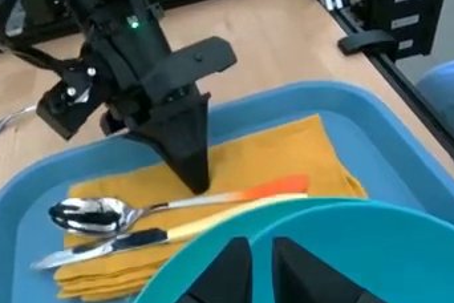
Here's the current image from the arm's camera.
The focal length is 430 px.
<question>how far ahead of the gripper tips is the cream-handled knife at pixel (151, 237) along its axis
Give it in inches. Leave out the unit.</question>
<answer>7.5</answer>
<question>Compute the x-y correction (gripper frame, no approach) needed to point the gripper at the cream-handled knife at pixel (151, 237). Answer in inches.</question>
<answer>left 2.3 and down 3.8</answer>
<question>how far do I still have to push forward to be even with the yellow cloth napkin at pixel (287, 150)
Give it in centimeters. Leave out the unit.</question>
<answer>25.1</answer>
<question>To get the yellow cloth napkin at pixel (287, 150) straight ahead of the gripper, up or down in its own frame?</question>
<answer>down</answer>
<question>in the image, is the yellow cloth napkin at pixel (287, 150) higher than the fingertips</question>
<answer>yes</answer>
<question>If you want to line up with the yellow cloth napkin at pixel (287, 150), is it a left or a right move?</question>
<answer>right</answer>
